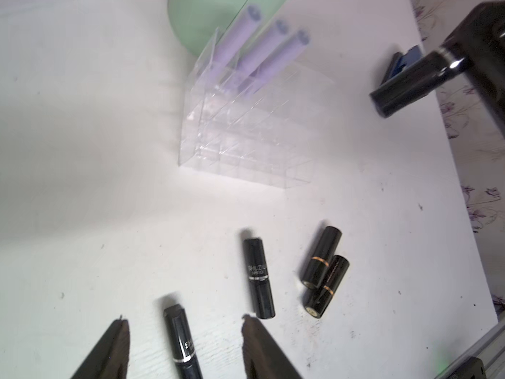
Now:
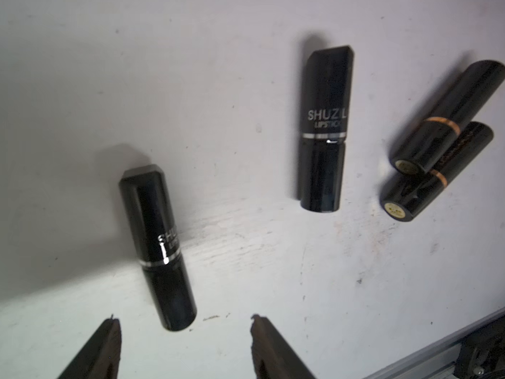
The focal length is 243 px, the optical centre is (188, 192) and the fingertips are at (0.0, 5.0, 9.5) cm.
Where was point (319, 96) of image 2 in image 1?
[251, 259]
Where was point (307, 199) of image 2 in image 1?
[258, 312]
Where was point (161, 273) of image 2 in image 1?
[186, 366]
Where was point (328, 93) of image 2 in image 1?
[254, 259]
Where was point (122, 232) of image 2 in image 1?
[164, 344]
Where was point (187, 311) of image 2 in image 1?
out of view
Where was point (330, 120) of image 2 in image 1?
[258, 270]
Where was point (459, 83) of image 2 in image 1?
[322, 238]
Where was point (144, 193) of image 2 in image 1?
[177, 321]
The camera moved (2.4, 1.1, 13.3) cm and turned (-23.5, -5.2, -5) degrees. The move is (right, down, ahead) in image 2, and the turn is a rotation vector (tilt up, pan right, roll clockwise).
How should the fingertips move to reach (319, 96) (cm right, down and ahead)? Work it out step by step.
Match in image 1: (251, 259)
Lens distortion: small, but non-square pixels can throw off triangulation
Depth ≈ 11.6 cm
Right of the camera ≈ 6.3 cm
Down from the camera ≈ -4.3 cm
Offset = (right, down, depth) - fingertips = (6.3, -4.3, 11.6) - (0.0, 5.0, 9.5) = (6.3, -9.3, 2.1) cm
Would the fingertips close on that exact spot? no
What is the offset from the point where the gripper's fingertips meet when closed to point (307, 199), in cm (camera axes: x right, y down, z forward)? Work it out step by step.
Match in image 1: (258, 312)
Lens distortion: small, but non-square pixels can throw off triangulation
Depth ≈ 13.3 cm
Right of the camera = (x - centre x) * depth / focal length = (307 - 188) * 13.3 / 243 = 6.5 cm
Down from the camera = (y - centre y) * depth / focal length = (199 - 192) * 13.3 / 243 = 0.4 cm
Offset = (right, down, depth) - fingertips = (6.5, 0.4, 13.3) - (0.0, 5.0, 9.5) = (6.5, -4.6, 3.8) cm
Would the fingertips close on that exact spot? no
